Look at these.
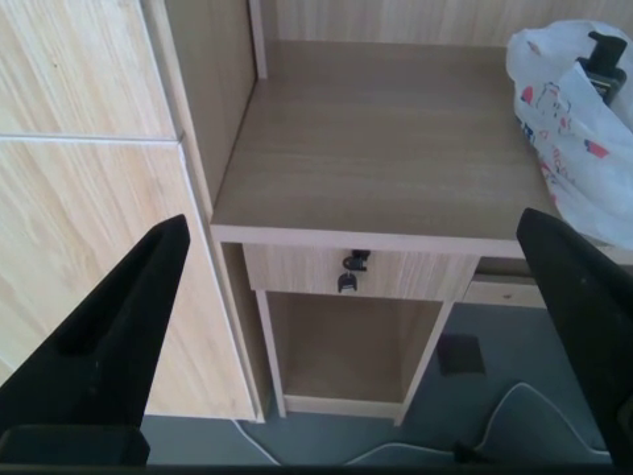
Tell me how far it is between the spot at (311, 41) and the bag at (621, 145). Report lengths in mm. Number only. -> 520
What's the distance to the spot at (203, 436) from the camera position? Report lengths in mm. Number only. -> 981
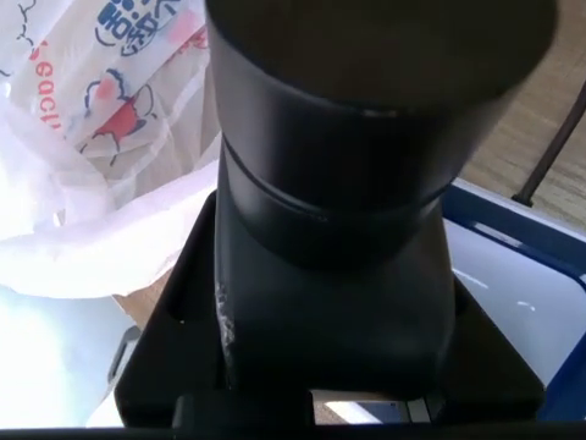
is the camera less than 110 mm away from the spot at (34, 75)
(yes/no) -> No
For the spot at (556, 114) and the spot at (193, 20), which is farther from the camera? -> spot at (193, 20)
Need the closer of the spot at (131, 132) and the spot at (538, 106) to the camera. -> spot at (538, 106)
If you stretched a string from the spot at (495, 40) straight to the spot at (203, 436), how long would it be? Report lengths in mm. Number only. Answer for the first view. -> 1006
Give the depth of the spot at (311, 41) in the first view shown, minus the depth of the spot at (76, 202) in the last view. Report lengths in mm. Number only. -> 481
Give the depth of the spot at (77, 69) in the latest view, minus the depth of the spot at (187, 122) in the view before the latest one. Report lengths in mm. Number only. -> -119
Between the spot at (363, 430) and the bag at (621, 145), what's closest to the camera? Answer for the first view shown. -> bag at (621, 145)
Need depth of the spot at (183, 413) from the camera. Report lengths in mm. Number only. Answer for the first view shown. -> 918
